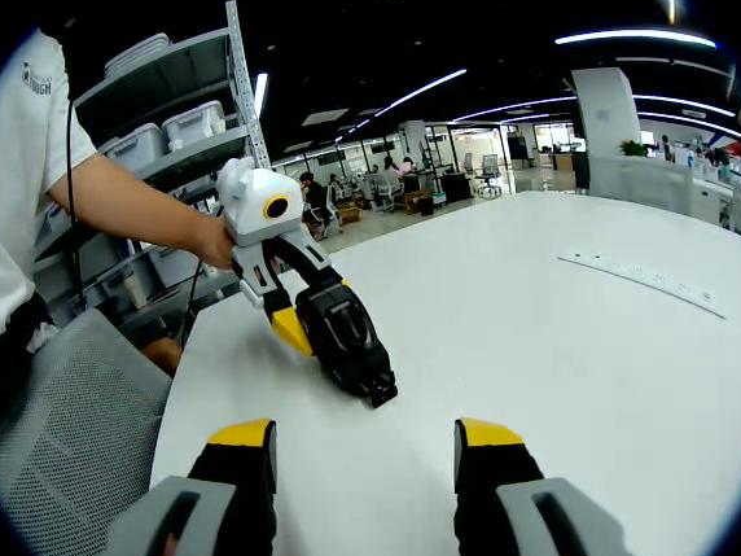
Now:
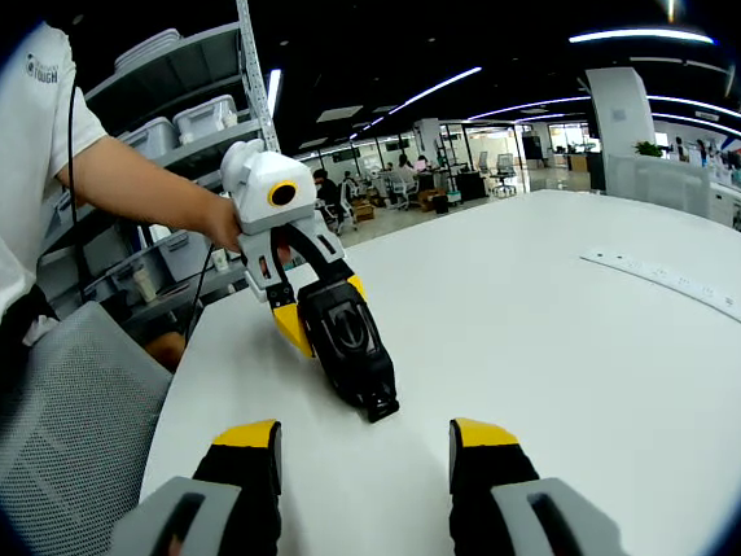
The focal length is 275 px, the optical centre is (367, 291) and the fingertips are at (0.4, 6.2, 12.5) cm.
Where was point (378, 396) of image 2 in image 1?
[378, 384]
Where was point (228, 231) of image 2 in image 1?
[219, 246]
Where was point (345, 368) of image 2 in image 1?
[347, 360]
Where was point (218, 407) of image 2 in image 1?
[217, 407]
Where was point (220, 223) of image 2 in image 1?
[212, 239]
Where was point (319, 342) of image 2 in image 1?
[317, 341]
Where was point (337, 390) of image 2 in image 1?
[338, 382]
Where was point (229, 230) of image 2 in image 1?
[220, 245]
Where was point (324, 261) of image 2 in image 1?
[314, 268]
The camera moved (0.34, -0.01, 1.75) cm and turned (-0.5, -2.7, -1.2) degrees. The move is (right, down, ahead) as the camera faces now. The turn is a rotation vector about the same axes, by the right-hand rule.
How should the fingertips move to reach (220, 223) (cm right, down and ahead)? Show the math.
In image 1: (212, 239)
Lens distortion: too large to triangulate
Depth ~ 25.9 cm
Right of the camera ~ -15.8 cm
Down from the camera ~ -7.4 cm
Offset = (right, down, depth) - fingertips = (-15.8, -7.4, 25.9) - (0.4, 6.2, 12.5) = (-16.2, -13.6, 13.4) cm
Between the fingers? no
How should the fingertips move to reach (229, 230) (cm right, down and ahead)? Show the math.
In image 1: (220, 245)
Lens distortion: too large to triangulate
Depth ~ 25.9 cm
Right of the camera ~ -14.5 cm
Down from the camera ~ -6.5 cm
Offset = (right, down, depth) - fingertips = (-14.5, -6.5, 25.9) - (0.4, 6.2, 12.5) = (-14.9, -12.7, 13.4) cm
Between the fingers? no
